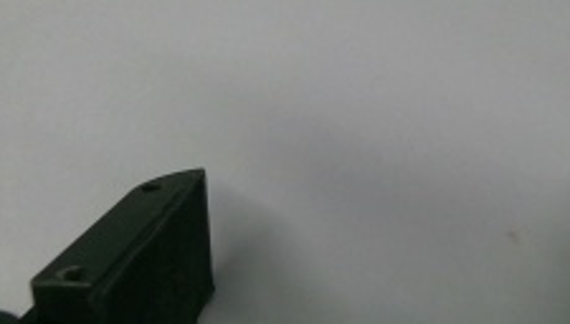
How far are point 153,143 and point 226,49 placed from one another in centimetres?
2.6

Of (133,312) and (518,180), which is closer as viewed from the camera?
(133,312)

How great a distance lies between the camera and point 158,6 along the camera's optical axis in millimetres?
129

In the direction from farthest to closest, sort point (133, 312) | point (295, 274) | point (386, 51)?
point (386, 51) > point (295, 274) > point (133, 312)

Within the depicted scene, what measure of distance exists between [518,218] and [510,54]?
4.0 centimetres

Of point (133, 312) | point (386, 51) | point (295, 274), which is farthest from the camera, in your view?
point (386, 51)

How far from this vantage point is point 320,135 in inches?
4.40

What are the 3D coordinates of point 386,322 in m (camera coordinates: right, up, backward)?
(0.017, -0.026, -0.089)

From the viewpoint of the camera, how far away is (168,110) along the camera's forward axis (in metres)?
0.111

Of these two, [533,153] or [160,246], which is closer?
[160,246]

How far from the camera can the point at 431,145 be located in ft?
0.351

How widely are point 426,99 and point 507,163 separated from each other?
20mm

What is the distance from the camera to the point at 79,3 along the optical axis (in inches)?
5.15

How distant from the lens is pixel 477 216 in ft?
0.341

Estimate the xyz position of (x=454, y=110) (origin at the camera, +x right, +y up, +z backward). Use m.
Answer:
(0.034, 0.010, -0.105)

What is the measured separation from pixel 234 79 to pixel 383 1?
3.9 centimetres

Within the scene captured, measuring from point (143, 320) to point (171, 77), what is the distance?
6.0cm

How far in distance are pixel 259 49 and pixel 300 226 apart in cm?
4.0

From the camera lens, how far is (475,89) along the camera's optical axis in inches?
4.28

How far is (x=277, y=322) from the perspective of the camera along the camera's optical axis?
87mm

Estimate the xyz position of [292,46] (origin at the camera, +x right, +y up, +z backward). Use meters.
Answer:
(0.002, 0.024, -0.118)

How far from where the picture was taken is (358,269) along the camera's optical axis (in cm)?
10.0
